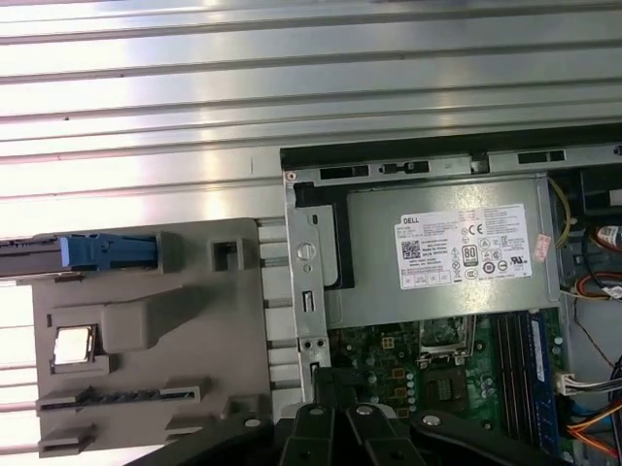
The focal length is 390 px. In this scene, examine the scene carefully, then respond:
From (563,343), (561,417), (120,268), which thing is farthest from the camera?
(563,343)

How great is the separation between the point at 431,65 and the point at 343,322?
0.994ft

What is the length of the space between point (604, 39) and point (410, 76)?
20.8 cm

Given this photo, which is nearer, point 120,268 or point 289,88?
point 120,268

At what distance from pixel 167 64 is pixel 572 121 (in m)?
0.417

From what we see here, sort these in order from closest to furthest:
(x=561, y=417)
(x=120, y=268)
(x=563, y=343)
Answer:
(x=120, y=268) < (x=561, y=417) < (x=563, y=343)

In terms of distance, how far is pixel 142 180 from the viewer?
37.9 centimetres

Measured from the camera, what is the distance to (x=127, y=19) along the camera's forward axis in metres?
0.386

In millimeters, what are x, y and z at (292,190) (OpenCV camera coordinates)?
(-9, -25, 210)

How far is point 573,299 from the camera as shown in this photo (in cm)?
37.7

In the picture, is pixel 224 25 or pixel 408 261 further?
pixel 224 25

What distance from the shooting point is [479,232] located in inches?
8.74

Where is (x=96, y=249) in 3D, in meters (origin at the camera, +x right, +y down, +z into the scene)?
(-0.129, 0.007, 0.234)

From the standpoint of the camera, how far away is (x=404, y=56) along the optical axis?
1.284ft

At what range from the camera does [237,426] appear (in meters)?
0.102

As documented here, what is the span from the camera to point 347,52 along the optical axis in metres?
0.390

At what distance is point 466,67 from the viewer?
0.392 m

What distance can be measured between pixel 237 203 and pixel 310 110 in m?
0.118

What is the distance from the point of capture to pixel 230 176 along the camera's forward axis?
381 mm

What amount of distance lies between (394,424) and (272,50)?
0.376m

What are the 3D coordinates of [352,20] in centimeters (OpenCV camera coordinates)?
(4.5, -22.2, 39.1)

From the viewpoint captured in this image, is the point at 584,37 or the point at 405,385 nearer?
the point at 405,385

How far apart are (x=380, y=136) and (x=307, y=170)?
20.0 centimetres
